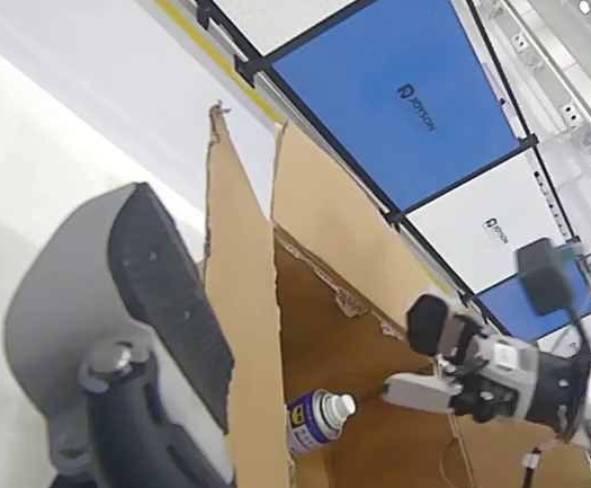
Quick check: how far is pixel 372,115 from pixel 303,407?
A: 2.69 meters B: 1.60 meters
A
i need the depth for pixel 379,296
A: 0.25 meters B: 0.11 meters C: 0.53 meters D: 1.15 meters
C
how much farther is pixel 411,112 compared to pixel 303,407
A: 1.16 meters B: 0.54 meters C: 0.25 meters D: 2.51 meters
D
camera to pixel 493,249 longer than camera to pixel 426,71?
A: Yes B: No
A
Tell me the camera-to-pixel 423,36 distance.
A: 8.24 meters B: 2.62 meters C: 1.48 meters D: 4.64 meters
B
